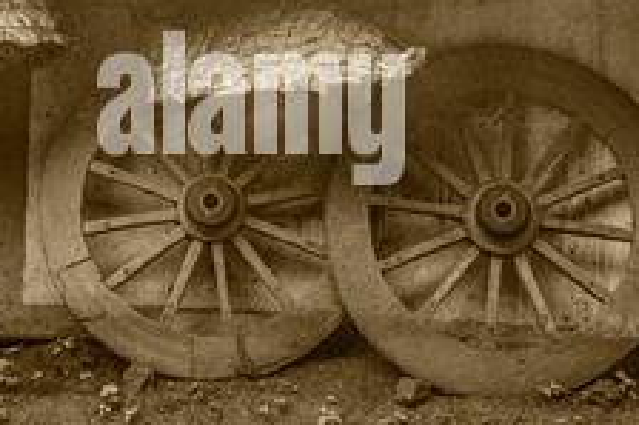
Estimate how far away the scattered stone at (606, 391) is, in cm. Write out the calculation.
Edge pixels: (578, 403), (635, 380)
Real size ≈ 26.2 cm
Apparent size = √((635 - 578)² + (403 - 380)²) = 61 px
Focal length ≈ 1170 px
Distance from the camera = focal length × real size / apparent size = 1170 × 26.2 / 61 = 502.5 cm
